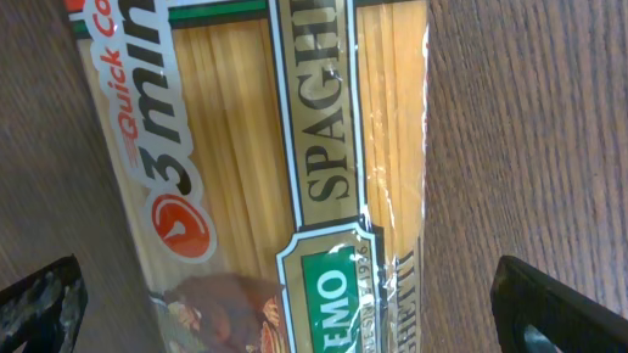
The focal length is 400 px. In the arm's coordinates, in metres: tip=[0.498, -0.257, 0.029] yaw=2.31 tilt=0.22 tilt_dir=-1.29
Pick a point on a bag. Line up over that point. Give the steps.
Bag: at (250, 17)
Spot straight below the gripper: (290, 277)
Error right in the image ≈ -0.008 m
Error up in the image ≈ 0.060 m
Image right, in the arm's axes = (cos(yaw), sin(yaw)) = (cos(2.31), sin(2.31)) = (-0.674, 0.739)
Image up, in the arm's axes = (-sin(yaw), cos(yaw)) = (-0.739, -0.674)
Move = error right × image right + error up × image up = -0.008 × (-0.674, 0.739) + 0.060 × (-0.739, -0.674) = (-0.039, -0.046) m
Target = tip + move = (0.498, -0.257) + (-0.039, -0.046) = (0.459, -0.303) m
Distance to move = √((-0.039)² + (-0.046)²) = 0.060 m
Lined up before moving (within 0.02 m)? 0.060 ≥ 0.02, so no
